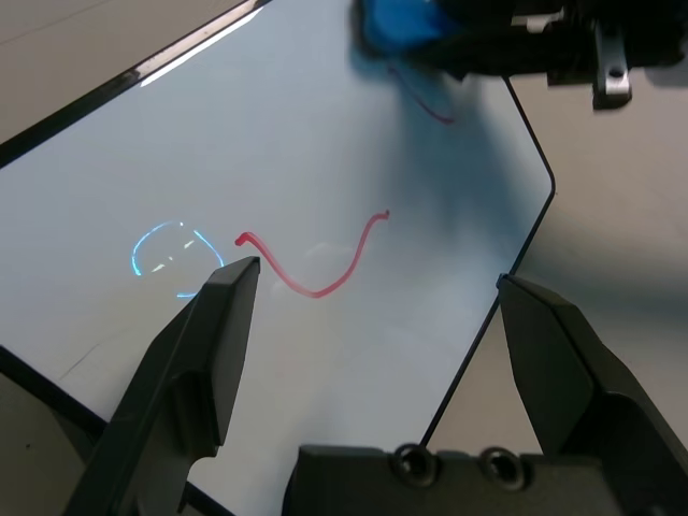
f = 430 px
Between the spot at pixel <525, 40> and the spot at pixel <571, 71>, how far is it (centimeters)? 2.8
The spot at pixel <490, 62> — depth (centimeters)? 21.1
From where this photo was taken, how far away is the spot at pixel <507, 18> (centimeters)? 20.7
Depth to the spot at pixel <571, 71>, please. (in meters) 0.207
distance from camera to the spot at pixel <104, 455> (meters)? 0.061
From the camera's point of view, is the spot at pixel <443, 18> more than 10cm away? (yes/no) Yes
